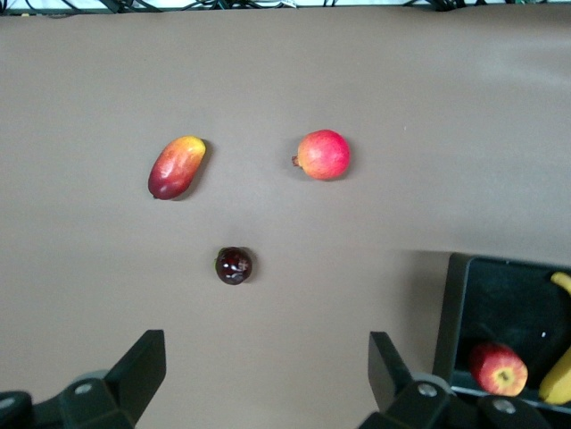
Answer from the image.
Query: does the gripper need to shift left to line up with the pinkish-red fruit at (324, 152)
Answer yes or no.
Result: No.
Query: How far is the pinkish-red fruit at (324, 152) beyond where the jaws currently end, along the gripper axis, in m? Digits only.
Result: 0.346
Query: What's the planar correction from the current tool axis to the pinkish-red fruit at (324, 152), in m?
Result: right: 0.061, up: 0.127
